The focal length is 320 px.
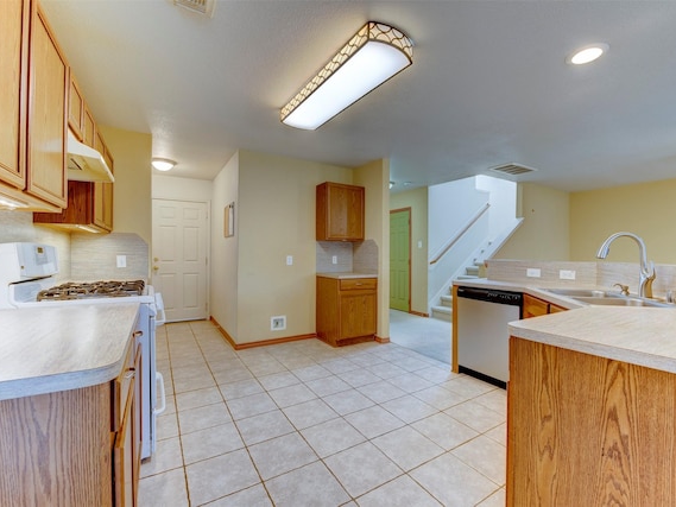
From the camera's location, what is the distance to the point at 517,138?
3354 mm

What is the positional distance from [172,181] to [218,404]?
3845mm

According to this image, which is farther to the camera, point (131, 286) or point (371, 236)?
point (371, 236)

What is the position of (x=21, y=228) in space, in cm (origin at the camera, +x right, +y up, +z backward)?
(-195, 15, -201)

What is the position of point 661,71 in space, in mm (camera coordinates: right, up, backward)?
(2146, 1206, -2071)

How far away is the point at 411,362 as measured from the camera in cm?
334

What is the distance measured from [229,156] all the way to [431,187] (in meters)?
3.53

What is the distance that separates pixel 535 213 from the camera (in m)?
5.86

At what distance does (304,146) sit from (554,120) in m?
2.49

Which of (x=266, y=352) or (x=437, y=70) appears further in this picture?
(x=266, y=352)

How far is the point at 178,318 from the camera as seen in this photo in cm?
509

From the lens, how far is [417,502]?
1.50m

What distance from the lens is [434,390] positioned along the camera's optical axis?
8.86 feet

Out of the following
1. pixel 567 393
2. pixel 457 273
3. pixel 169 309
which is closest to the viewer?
pixel 567 393

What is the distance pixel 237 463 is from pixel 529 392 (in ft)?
5.18

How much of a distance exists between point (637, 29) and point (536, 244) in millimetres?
4952

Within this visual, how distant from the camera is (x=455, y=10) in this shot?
1.56m

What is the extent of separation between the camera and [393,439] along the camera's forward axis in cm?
200

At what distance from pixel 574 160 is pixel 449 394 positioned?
3655 mm

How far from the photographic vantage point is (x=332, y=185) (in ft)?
13.4

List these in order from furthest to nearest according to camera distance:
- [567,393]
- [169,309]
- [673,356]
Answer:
[169,309], [567,393], [673,356]

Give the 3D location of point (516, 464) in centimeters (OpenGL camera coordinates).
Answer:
(61, -72, -108)

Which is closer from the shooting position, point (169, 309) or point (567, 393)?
point (567, 393)
